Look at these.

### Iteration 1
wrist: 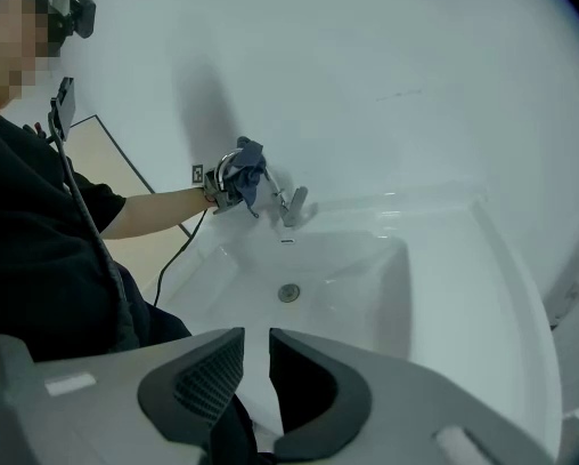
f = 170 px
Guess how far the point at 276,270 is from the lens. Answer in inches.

I'd say 22.6 in.

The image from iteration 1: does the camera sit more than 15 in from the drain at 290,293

yes

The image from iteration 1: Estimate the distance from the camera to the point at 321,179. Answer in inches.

The point at 321,179 sits about 18.7 in away.


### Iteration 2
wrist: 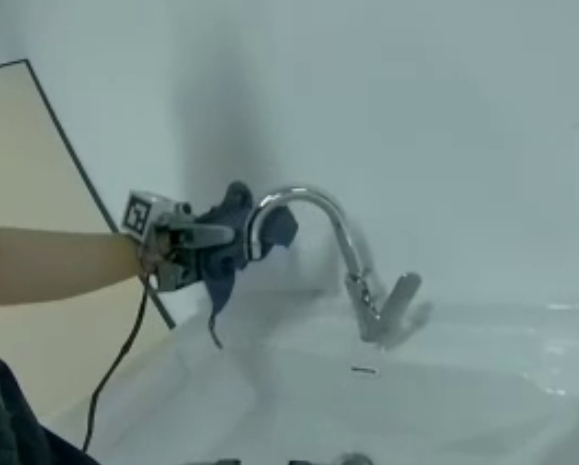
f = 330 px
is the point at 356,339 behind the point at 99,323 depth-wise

no

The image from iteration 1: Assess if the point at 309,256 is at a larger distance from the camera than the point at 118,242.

no

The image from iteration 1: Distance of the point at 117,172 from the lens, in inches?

The depth is 27.4 in.

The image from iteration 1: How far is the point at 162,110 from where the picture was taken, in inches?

19.0 in or so.

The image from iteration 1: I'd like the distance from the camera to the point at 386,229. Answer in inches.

About 15.3 in.

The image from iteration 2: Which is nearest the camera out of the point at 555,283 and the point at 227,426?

That would be the point at 555,283.

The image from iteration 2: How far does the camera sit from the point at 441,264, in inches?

Roughly 18.1 in.

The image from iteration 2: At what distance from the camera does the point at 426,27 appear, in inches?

14.3 in or so.

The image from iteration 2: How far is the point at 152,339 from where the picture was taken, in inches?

I'd estimate 39.3 in.

